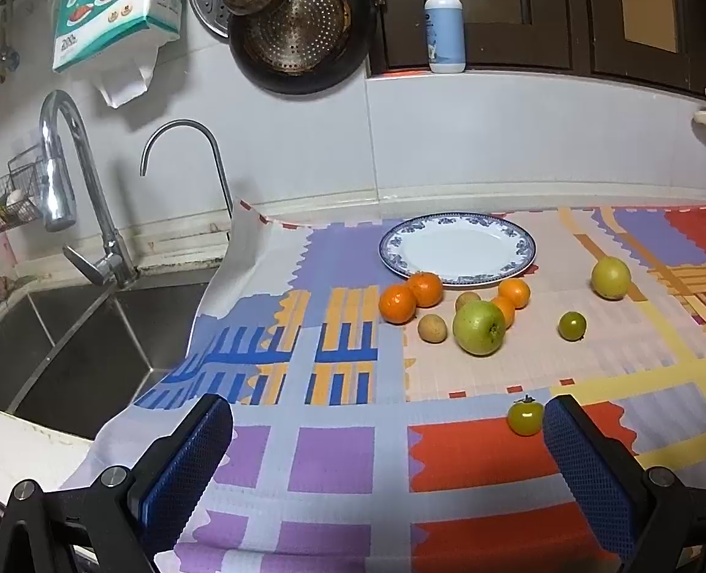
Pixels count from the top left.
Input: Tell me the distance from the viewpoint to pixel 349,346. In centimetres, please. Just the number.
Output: 37.4
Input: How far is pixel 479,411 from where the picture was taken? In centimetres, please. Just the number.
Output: 27.9
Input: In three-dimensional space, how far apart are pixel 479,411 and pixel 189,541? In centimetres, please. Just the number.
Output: 24.6
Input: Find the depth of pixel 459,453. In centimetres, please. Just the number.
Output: 24.8
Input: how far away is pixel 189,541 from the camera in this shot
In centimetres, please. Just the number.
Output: 20.2
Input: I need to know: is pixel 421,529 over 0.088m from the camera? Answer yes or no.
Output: Yes.
